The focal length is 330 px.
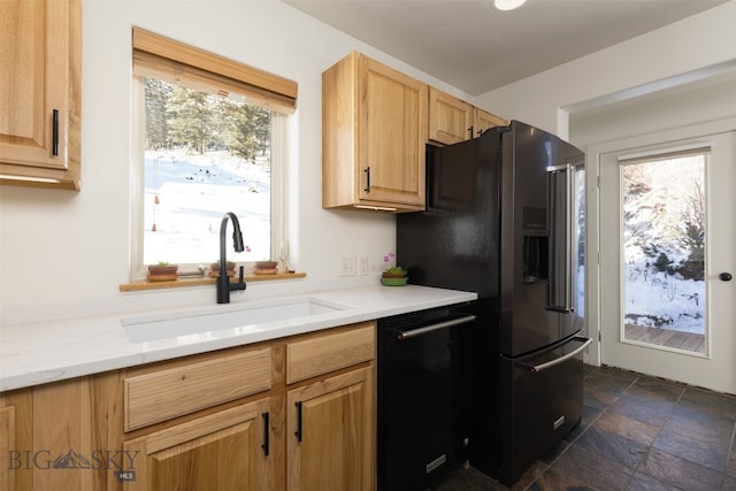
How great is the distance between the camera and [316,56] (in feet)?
6.54

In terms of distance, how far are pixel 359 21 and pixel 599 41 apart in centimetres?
160

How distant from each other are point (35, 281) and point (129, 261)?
0.94 ft

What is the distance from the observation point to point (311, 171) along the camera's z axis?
6.41 feet

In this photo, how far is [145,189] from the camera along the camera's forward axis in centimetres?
154

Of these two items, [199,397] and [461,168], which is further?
[461,168]

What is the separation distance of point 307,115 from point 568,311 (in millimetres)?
1865

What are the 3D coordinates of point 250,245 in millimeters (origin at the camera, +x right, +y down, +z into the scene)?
(-653, 0, 1843)

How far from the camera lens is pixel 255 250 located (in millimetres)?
1860

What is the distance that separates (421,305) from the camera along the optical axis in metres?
1.53

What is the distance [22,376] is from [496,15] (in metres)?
2.56

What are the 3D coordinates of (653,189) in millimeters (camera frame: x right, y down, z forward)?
(2503, -494, 2912)

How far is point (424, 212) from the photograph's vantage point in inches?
82.9

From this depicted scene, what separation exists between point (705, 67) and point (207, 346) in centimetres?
294

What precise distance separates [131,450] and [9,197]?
991 mm

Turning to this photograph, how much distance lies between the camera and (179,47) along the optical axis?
1.51m

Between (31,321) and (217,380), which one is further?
(31,321)

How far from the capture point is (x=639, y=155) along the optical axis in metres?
2.93

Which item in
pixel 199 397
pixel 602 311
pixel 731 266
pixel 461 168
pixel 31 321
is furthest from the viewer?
pixel 602 311

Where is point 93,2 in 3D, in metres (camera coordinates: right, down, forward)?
(-1.09, -0.97, 1.33)

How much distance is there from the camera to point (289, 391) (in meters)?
1.15

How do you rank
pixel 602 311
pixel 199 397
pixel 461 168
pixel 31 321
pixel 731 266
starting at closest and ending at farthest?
pixel 199 397
pixel 31 321
pixel 461 168
pixel 731 266
pixel 602 311

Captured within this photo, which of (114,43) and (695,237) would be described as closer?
(114,43)
